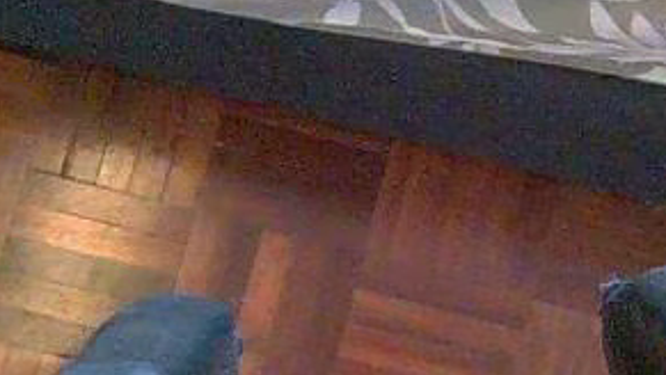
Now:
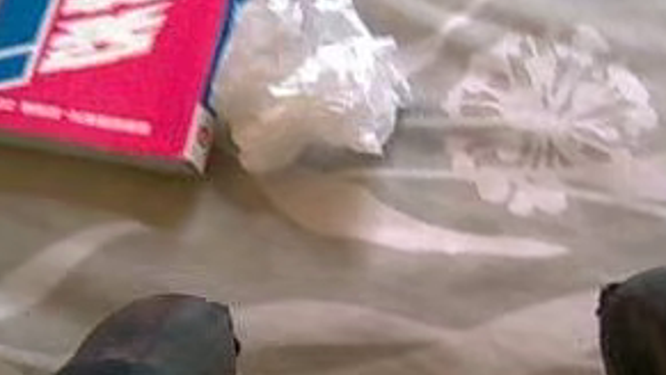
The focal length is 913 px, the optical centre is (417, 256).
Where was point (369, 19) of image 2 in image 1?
out of view
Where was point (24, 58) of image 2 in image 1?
out of view
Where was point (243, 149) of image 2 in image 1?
out of view
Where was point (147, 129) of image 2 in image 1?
out of view
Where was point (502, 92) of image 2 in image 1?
out of view
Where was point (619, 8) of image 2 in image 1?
out of view
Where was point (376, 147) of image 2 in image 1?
out of view
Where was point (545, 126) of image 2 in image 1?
out of view
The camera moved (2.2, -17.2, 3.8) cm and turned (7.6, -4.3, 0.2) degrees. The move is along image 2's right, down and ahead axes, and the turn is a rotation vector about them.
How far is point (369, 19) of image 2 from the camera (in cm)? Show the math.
Match in image 1: out of view, so can't triangulate
Depth by eye ≈ 25.2 cm
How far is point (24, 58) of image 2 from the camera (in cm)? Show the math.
Match in image 1: out of view, so can't triangulate
Depth by eye ≈ 24.3 cm
